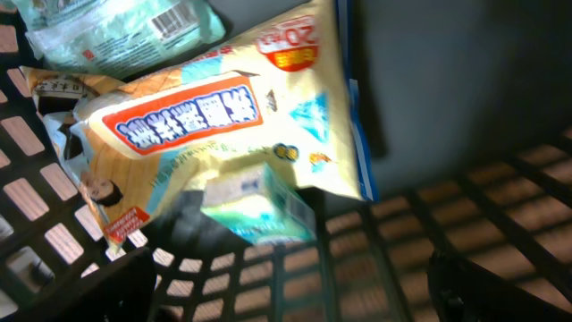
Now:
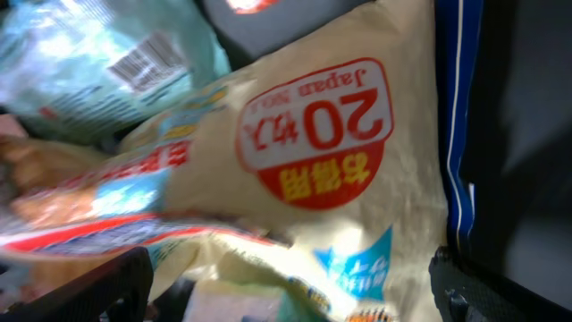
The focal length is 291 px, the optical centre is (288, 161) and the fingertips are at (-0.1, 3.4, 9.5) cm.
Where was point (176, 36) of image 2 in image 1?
[191, 4]
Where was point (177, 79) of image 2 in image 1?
[190, 30]
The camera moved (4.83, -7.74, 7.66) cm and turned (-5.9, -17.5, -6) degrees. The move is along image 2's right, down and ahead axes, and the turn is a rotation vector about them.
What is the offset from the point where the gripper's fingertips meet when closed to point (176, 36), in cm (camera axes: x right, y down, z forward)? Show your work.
Match in image 1: (191, 4)
Lens distortion: small
With the camera's turn undone = (191, 4) rotated by (5.9, 17.5, 6) degrees = (299, -34)
Shift in x = 299 - 176 = 123 px
Pixels from centre = 299 - 288 = 11 px
Depth = (focal length * move right - pixels from centre * move ahead) / shift = (291 * 4.83 - 11 * 7.66) / 123 = (1405.53 - 84.26) / 123 = 1321.27 / 123 = 10.7 cm
Right of the camera = (x - centre x) * depth / focal length = (176 - 288) * 10.7 / 291 = -4.1 cm
Down from the camera = (y - centre y) * depth / focal length = (36 - 161) * 10.7 / 291 = -4.6 cm
Offset = (right, down, depth) - fingertips = (-4.1, -4.6, 10.7) - (-0.1, 3.4, 9.5) = (-4.0, -8.0, 1.2) cm
If I closed now, would that point be between the fingertips? no
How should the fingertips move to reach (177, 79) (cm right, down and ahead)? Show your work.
Match in image 1: (190, 30)
Lens distortion: small
With the camera's turn undone = (190, 30) rotated by (5.9, 17.5, 6) degrees = (295, -6)
Shift in x = 295 - 177 = 118 px
Pixels from centre = 295 - 288 = 7 px
Depth = (focal length * move right - pixels from centre * move ahead) / shift = (291 * 4.83 - 7 * 7.66) / 118 = (1405.53 - 53.62) / 118 = 1351.91 / 118 = 11.5 cm
Right of the camera = (x - centre x) * depth / focal length = (177 - 288) * 11.5 / 291 = -4.4 cm
Down from the camera = (y - centre y) * depth / focal length = (79 - 161) * 11.5 / 291 = -3.2 cm
Offset = (right, down, depth) - fingertips = (-4.4, -3.2, 11.5) - (-0.1, 3.4, 9.5) = (-4.3, -6.6, 2.0) cm
If I closed now, would that point be between the fingertips? no
